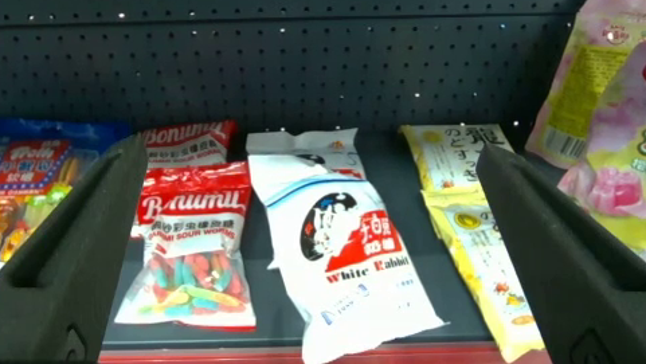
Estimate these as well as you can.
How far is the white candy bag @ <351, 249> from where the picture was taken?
Around 420 millimetres.
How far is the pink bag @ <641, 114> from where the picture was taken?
Around 437 millimetres.
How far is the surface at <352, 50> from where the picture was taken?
Around 513 millimetres.
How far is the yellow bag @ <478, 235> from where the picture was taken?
Around 473 millimetres.
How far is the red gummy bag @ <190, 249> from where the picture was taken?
Around 424 millimetres.
